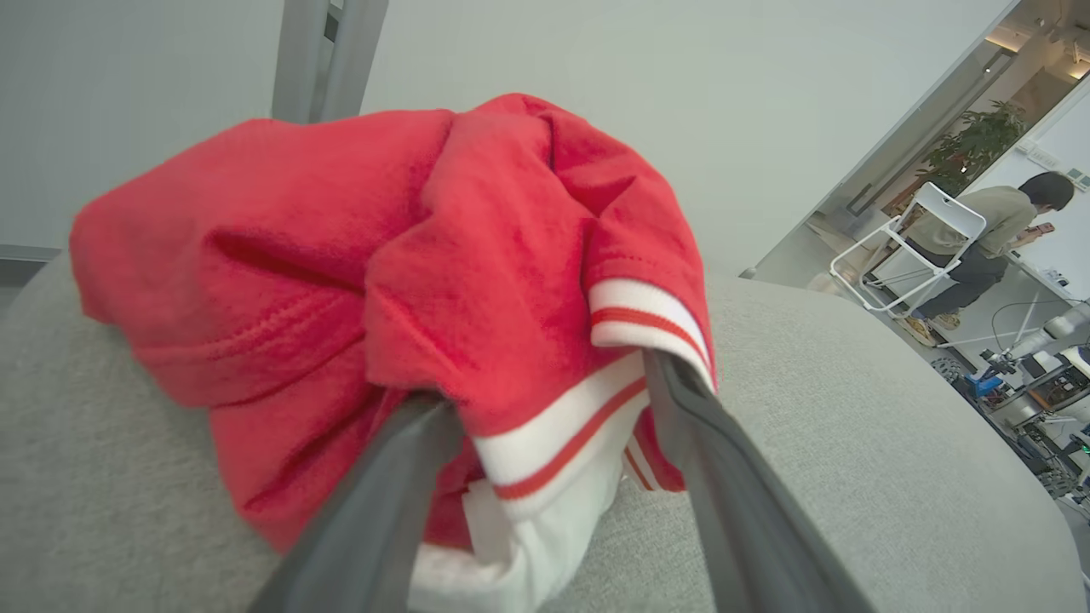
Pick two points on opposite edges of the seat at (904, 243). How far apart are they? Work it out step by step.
True span ≈ 45.3 cm
Endpoints: (885, 224), (940, 278)
Span in pixels = sqrt((940 - 885)^2 + (278 - 224)^2) = 77 px
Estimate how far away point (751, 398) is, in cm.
30.6
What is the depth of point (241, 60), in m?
0.371
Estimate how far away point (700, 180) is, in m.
0.740
